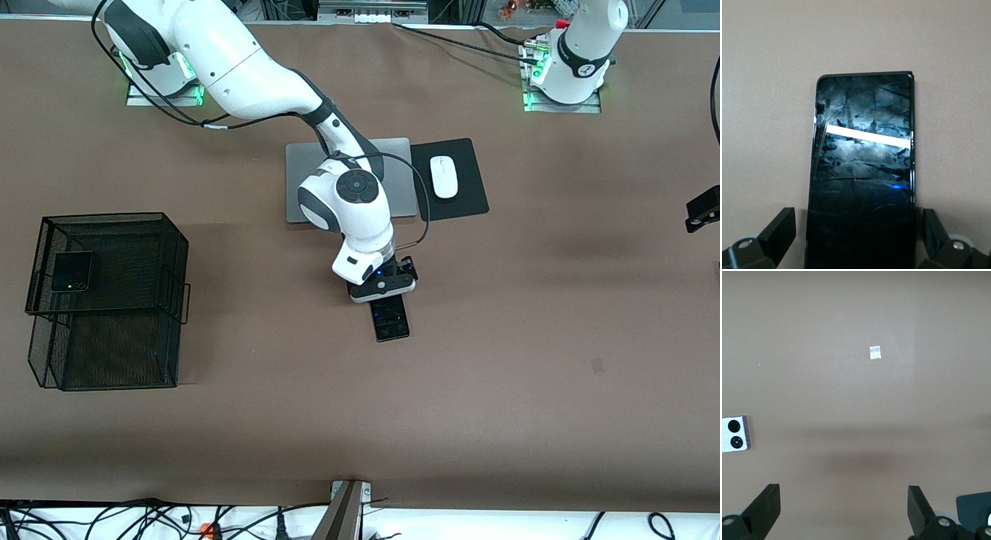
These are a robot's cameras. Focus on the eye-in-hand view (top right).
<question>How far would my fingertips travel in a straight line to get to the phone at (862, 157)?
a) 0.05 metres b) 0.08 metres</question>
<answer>a)</answer>
